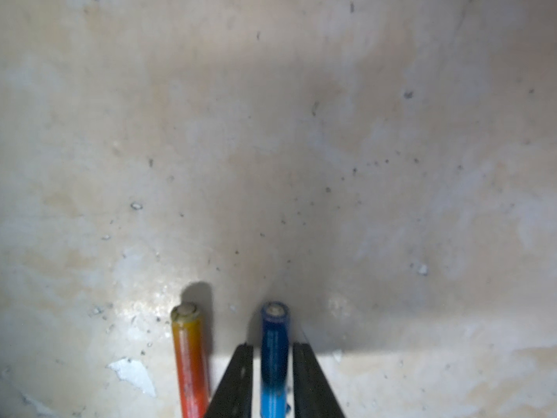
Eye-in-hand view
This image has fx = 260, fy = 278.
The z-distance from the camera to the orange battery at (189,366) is 3 inches.
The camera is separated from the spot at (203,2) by 3 inches.
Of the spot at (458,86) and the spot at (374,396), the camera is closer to the spot at (458,86).
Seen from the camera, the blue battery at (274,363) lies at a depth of 4 inches.
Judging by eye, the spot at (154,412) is 4 inches from the camera.
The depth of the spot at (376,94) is 3 inches.
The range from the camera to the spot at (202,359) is 3 inches.
